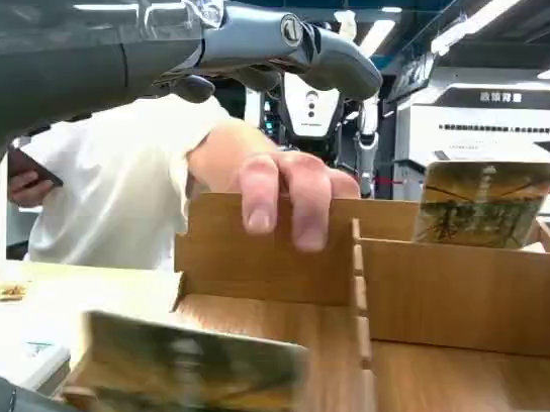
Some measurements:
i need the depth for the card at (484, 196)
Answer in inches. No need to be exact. It's roughly 8 in from the lens.
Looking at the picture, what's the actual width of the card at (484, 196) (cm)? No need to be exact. 5 cm wide.
